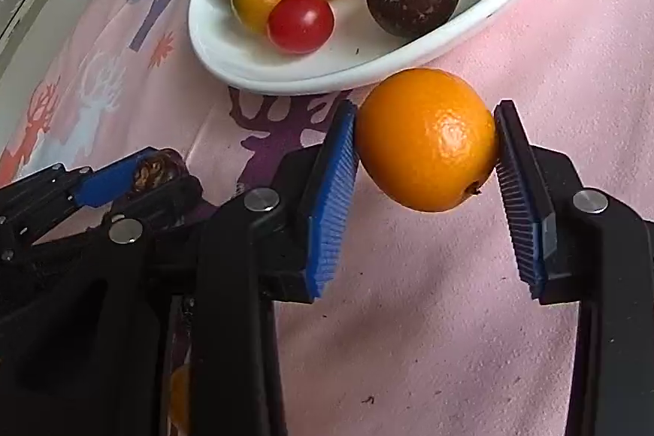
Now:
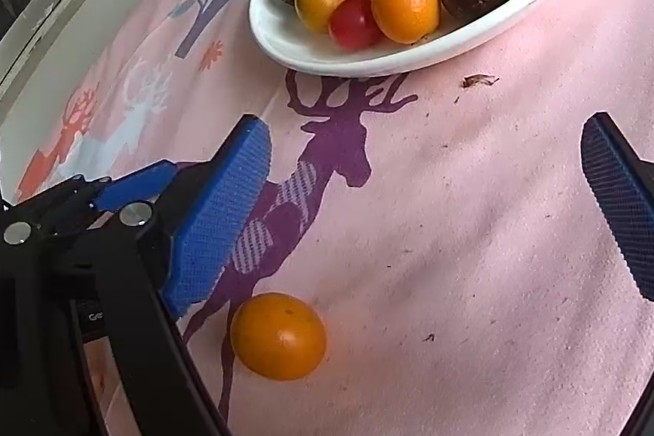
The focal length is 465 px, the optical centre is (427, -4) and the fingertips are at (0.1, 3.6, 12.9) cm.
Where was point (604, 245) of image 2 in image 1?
[567, 321]
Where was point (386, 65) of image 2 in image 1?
[321, 83]
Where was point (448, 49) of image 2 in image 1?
[395, 63]
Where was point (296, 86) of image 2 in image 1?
[238, 93]
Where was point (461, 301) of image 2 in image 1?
[402, 365]
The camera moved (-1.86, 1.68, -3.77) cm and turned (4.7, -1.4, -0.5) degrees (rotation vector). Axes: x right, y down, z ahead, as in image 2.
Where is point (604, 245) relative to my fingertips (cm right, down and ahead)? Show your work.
Match in image 1: (567, 321)
Lens distortion: too large to triangulate
Estimated depth ≈ 13.3 cm
Right of the camera ≈ 6.0 cm
Down from the camera ≈ 8.4 cm
Offset = (right, down, depth) - fingertips = (6.0, 8.4, 13.3) - (0.1, 3.6, 12.9) = (5.9, 4.8, 0.4) cm
Would closing now pinch that exact spot? no
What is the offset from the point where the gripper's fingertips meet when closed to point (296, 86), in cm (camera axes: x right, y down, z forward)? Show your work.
Match in image 1: (238, 93)
Lens distortion: too large to triangulate
Estimated depth ≈ 27.3 cm
Right of the camera ≈ -8.0 cm
Down from the camera ≈ 5.5 cm
Offset = (right, down, depth) - fingertips = (-8.0, 5.5, 27.3) - (0.1, 3.6, 12.9) = (-8.1, 1.9, 14.4) cm
Would closing now pinch that exact spot? no
